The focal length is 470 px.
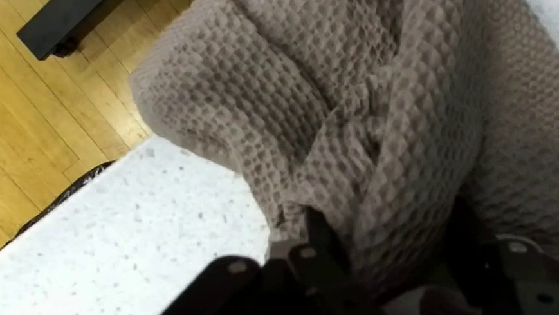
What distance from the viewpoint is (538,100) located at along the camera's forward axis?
0.520 ft

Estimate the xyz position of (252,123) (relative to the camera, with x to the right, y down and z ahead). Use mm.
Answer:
(-9, -12, 165)

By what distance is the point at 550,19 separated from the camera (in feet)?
0.591

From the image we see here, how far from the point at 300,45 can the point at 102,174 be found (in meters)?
0.103

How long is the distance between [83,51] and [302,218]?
40.99 inches

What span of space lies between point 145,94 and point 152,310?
4.07 inches

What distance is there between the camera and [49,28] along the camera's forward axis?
0.987 meters

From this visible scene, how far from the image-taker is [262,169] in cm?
16.4

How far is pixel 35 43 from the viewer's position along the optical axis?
100.0 cm

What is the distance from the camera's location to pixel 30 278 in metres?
0.222

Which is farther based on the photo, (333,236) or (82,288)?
(82,288)

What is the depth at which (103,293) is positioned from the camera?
0.219 metres

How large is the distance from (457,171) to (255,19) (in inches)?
3.43

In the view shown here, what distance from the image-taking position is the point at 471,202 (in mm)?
155

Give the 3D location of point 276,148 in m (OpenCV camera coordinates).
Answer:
(-0.001, -0.003, 0.163)

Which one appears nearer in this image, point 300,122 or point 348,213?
point 348,213

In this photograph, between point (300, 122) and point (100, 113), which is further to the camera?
point (100, 113)
